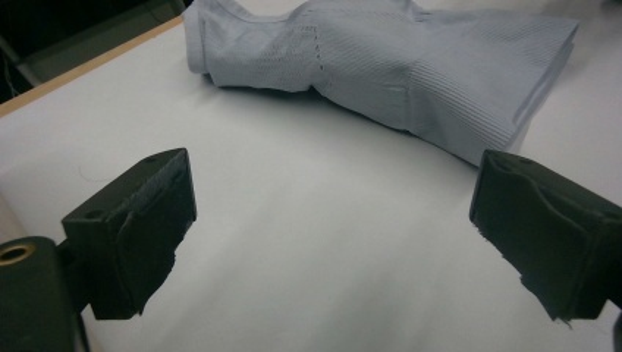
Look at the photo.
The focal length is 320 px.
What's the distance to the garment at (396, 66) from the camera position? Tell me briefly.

Measured from the camera, the garment at (396, 66) is 17.0 centimetres away.

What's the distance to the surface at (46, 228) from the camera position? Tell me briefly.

Measured from the camera, the surface at (46, 228) is 19.6 centimetres away.

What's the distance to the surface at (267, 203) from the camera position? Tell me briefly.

Measured from the camera, the surface at (267, 203) is 18.2 centimetres away.

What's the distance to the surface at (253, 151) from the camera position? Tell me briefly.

Measured from the camera, the surface at (253, 151) is 21.5 centimetres away.

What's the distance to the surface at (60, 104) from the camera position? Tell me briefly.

Measured from the camera, the surface at (60, 104) is 31.0 centimetres away.

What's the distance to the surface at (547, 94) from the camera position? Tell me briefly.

Measured from the camera, the surface at (547, 94) is 20.9 centimetres away.

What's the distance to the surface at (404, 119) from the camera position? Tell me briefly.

The distance from the camera to the surface at (404, 119) is 19.0 centimetres.

